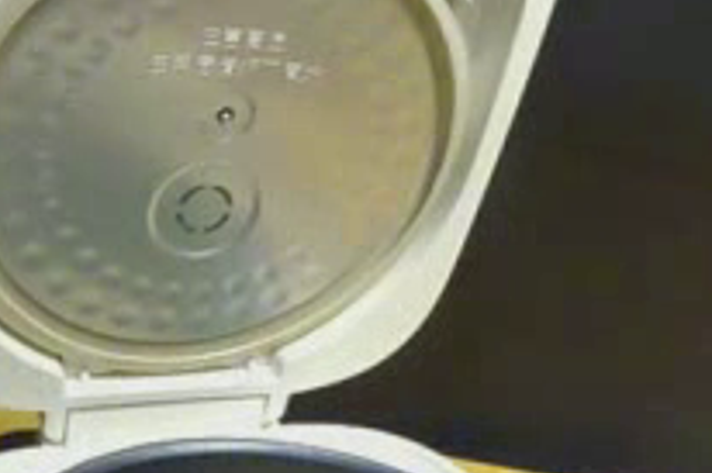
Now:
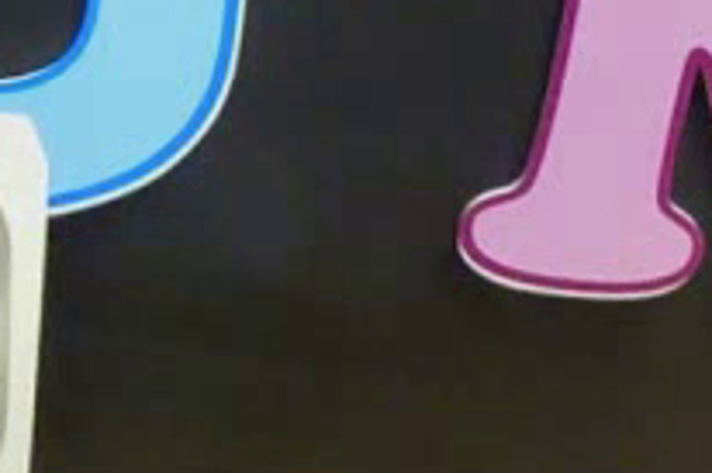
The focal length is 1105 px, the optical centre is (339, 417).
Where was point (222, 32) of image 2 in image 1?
out of view
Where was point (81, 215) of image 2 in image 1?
hidden
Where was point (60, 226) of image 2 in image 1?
hidden
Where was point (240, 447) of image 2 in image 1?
[549, 251]
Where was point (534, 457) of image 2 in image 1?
out of view
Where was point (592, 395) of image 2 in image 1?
out of view
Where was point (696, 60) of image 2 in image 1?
out of view
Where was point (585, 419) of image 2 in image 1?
out of view
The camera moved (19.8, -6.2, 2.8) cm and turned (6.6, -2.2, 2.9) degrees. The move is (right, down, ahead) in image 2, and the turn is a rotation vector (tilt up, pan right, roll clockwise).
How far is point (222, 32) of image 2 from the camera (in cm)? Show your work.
Same point in image 1: out of view, so can't triangulate
Depth: about 46.6 cm
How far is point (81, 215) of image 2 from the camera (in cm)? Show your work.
Same point in image 1: hidden, so can't triangulate
Depth: about 52.6 cm
